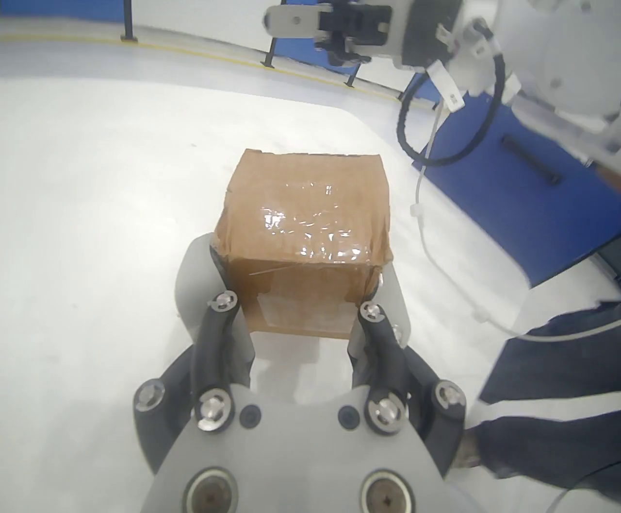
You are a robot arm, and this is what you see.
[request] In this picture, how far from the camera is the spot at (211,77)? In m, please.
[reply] 2.029
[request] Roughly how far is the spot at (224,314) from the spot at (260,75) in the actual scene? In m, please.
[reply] 3.174
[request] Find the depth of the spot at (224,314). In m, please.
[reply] 0.082
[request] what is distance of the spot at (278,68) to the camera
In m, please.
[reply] 2.855
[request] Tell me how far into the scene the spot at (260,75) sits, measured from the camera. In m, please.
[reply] 2.492
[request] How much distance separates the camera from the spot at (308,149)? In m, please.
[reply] 0.405
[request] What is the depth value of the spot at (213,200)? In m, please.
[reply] 0.252
